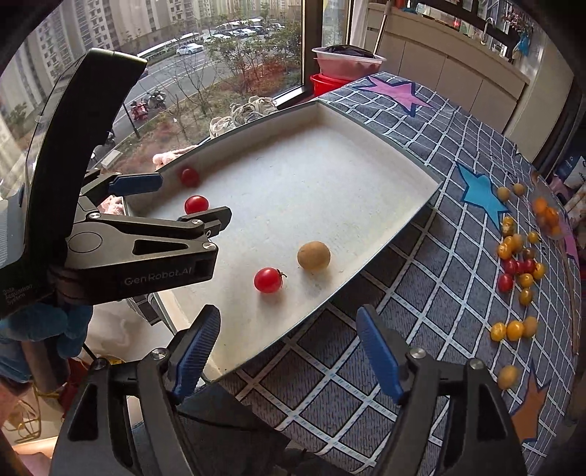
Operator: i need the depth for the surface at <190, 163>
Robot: approximately 22.7 cm
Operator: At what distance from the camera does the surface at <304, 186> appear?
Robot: approximately 23.2 cm
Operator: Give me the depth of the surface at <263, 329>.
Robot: approximately 16.6 cm
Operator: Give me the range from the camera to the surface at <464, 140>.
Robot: approximately 31.7 cm
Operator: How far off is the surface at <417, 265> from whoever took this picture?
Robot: approximately 19.2 cm
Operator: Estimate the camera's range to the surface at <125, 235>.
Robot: approximately 8.5 cm
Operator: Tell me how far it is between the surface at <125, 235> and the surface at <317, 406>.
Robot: approximately 16.7 cm
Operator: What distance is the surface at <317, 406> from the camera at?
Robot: approximately 13.8 cm
